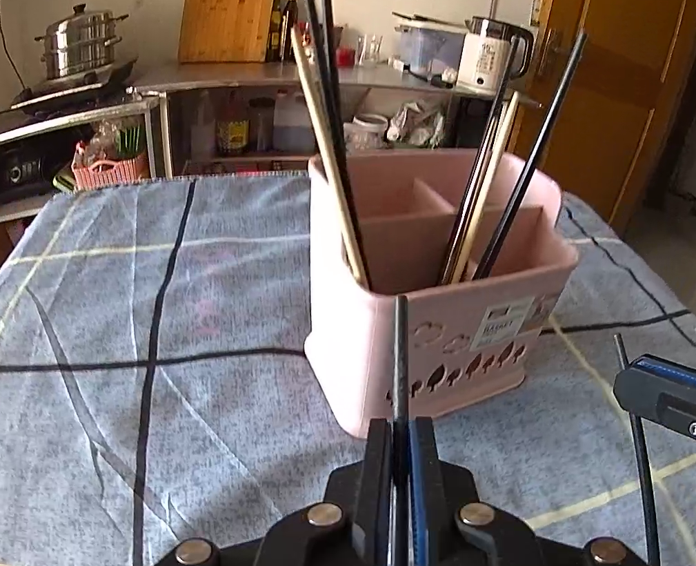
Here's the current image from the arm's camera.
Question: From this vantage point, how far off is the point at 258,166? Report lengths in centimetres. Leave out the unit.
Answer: 149.9

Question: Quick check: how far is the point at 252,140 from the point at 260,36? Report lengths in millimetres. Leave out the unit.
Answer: 369

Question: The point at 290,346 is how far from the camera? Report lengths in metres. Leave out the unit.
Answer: 0.299

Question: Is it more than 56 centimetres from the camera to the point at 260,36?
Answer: yes

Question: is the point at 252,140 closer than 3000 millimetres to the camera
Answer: yes

